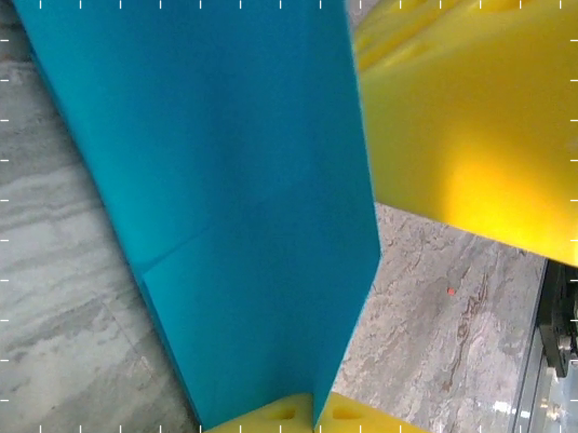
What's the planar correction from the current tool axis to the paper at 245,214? Left: 1.2 cm, then up: 4.6 cm
